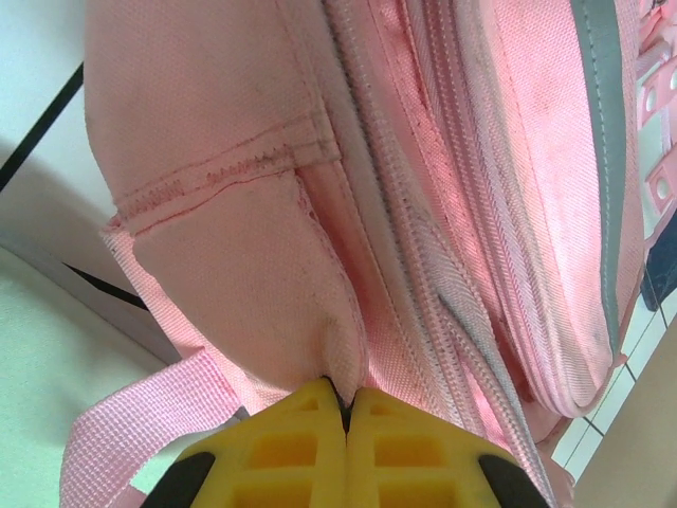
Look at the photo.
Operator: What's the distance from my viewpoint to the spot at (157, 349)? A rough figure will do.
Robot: 16 centimetres
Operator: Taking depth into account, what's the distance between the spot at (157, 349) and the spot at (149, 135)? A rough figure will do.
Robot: 9 centimetres
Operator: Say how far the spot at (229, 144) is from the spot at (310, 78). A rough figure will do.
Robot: 2 centimetres
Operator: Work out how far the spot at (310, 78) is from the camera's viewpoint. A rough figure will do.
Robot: 8 centimetres
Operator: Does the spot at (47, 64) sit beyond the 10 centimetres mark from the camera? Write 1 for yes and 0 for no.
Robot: 1
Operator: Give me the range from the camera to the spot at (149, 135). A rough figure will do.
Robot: 9 centimetres
